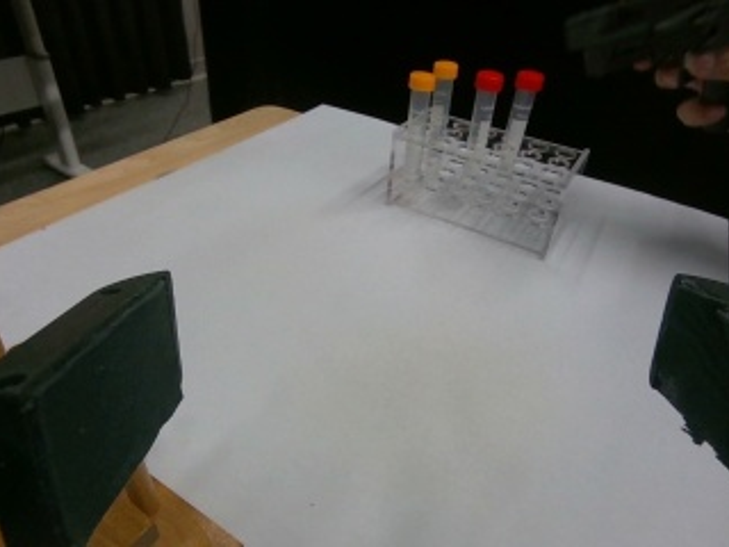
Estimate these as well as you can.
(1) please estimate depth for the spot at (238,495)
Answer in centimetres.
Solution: 23
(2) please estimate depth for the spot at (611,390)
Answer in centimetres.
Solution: 30
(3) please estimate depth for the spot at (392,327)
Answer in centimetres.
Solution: 34
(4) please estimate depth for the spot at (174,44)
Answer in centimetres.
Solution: 239
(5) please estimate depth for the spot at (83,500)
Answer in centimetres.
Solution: 6
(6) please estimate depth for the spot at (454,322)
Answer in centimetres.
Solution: 34
